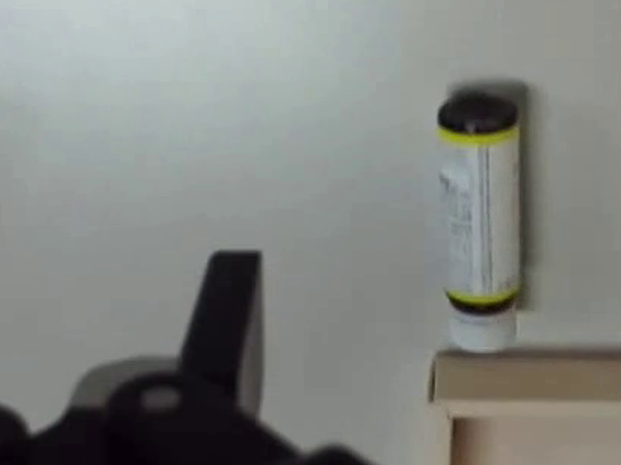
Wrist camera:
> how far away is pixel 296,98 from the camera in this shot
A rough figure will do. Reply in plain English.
Depth: 34cm.
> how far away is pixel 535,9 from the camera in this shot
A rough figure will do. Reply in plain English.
Depth: 32cm.
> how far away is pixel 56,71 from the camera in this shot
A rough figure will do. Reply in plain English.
Depth: 35cm.
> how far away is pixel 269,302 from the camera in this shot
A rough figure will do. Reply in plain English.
Depth: 38cm.
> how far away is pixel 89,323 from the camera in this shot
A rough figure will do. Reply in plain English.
Depth: 39cm.
